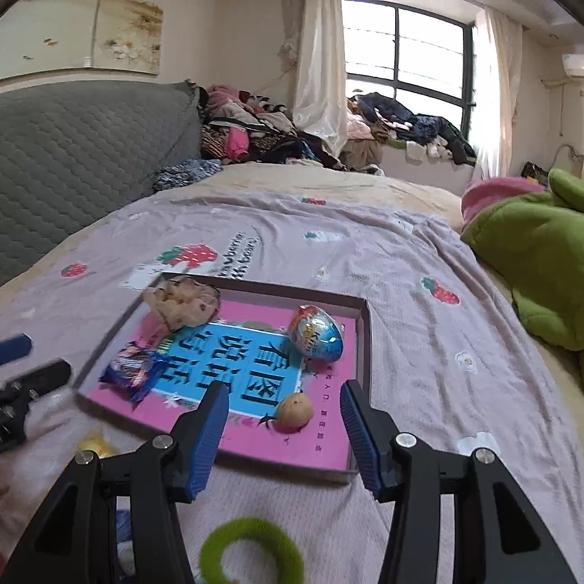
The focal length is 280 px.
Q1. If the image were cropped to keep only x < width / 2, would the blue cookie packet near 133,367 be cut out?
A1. no

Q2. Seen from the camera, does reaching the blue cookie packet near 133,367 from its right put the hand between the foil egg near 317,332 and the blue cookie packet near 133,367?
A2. yes

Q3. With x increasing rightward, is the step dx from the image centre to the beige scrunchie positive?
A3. no

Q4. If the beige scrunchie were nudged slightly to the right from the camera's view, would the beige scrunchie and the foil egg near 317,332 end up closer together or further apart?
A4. closer together

